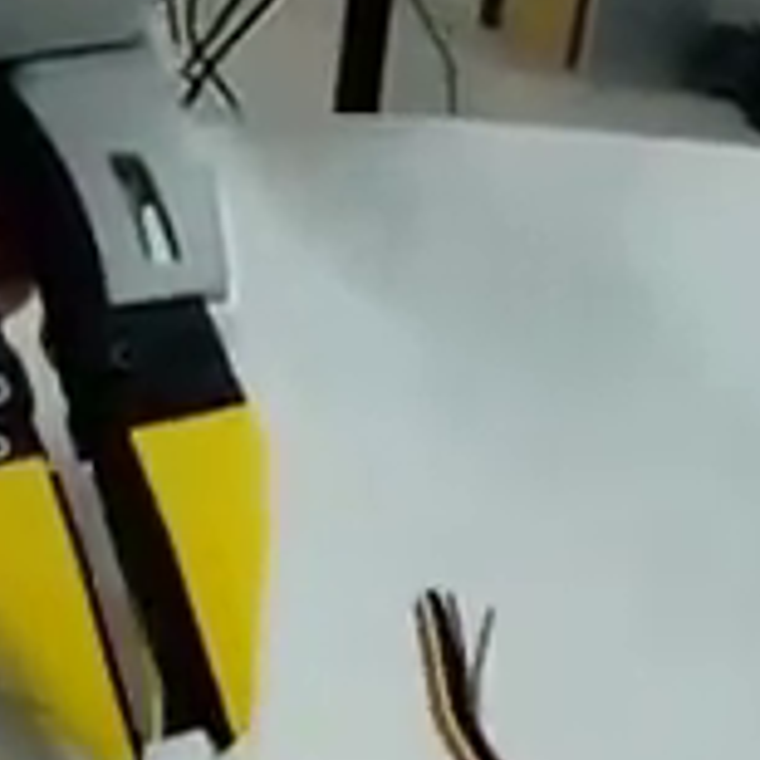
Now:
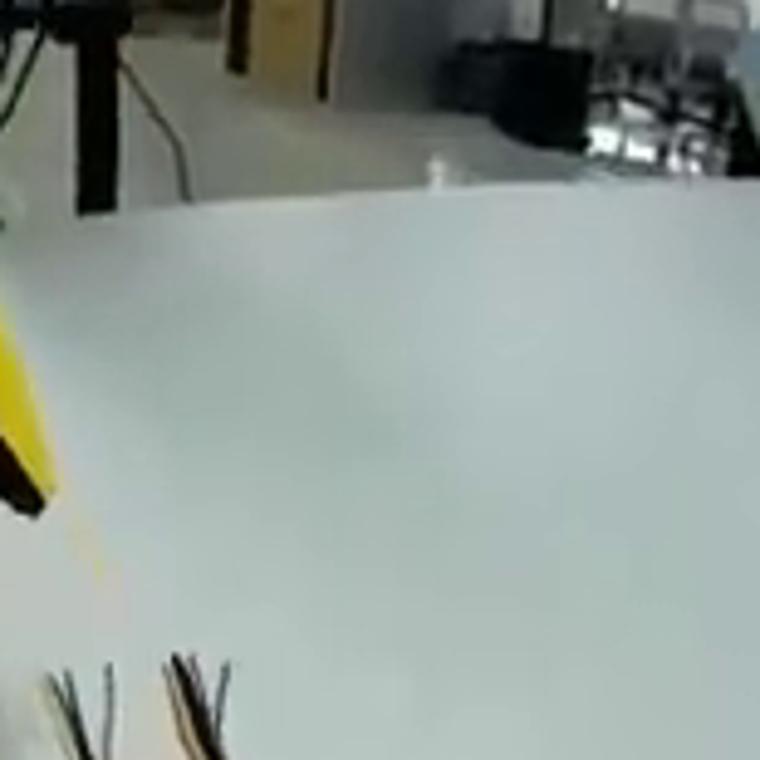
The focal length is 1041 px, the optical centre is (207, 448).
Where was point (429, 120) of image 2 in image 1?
[678, 99]
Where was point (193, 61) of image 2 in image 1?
[449, 6]
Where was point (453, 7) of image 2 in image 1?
out of view
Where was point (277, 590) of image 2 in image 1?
[545, 537]
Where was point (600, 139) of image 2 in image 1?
out of view
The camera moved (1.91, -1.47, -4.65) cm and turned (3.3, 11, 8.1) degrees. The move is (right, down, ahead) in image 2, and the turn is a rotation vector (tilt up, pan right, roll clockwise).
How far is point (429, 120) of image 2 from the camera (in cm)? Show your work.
Same point in image 1: (678, 99)
Lens distortion: too large to triangulate
Depth by eye ≈ 497.6 cm
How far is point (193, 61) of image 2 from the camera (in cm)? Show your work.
Same point in image 1: (449, 6)
Lens distortion: too large to triangulate
Depth by eye ≈ 540.8 cm
